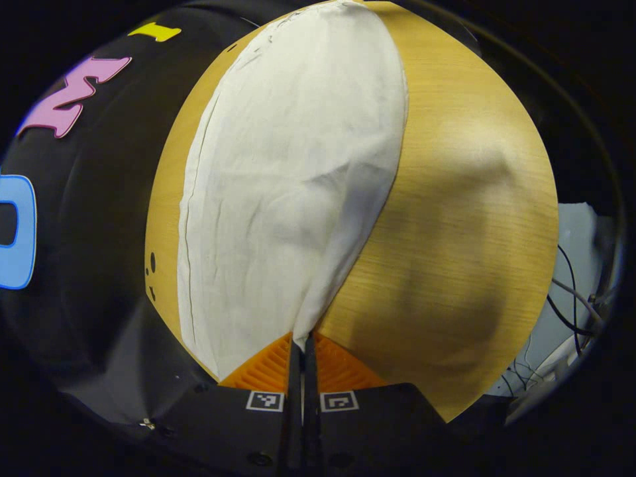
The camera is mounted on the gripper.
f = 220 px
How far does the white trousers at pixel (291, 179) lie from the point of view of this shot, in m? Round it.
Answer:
Around 0.16 meters.
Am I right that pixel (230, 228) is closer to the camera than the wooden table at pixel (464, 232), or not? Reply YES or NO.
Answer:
NO
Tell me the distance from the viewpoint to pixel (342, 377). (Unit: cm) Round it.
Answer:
Around 8 centimeters.
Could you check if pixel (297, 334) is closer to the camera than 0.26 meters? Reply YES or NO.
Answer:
YES
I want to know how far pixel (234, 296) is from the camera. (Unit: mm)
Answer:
Depth: 195 millimeters.
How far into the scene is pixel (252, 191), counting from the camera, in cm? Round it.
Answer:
The depth is 18 centimeters.
